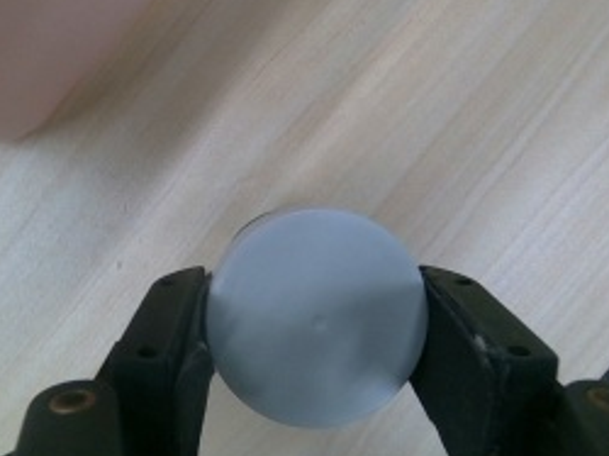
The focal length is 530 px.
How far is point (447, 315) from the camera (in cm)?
8.8
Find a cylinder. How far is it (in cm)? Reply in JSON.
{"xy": [317, 315], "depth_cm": 9.4}
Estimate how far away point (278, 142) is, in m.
0.171
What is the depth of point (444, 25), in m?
0.170
